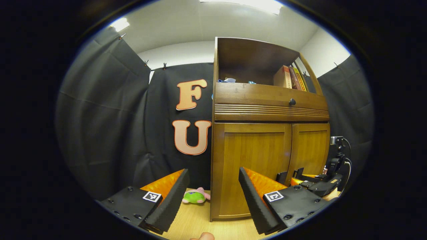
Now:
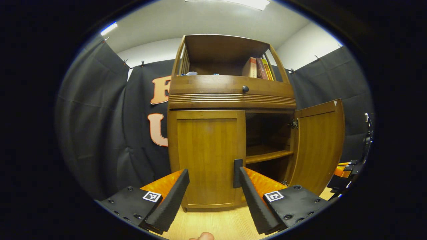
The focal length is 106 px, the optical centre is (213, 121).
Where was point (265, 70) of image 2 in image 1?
[298, 80]
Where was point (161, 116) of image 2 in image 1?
[188, 123]
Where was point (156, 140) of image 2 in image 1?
[180, 148]
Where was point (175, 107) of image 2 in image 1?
[222, 118]
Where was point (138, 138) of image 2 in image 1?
[160, 145]
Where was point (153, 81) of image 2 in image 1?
[178, 85]
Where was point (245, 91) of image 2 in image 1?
[292, 104]
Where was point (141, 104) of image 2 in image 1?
[165, 109]
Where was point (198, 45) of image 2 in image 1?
[230, 49]
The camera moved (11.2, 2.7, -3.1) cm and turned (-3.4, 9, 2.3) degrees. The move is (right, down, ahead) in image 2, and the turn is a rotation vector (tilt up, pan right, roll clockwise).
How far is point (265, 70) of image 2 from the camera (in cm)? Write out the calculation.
Same point in image 1: (298, 80)
Lens distortion: too large to triangulate
Depth ≈ 57.6 cm
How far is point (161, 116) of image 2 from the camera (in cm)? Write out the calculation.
Same point in image 1: (188, 123)
Lens distortion: small
Corrected for the turn = (188, 123) rotated by (3.4, -9, -2.3) degrees = (170, 118)
Disparity in x = 170 − 161 = 9 px, too small to triangulate
Depth ≈ 88.4 cm
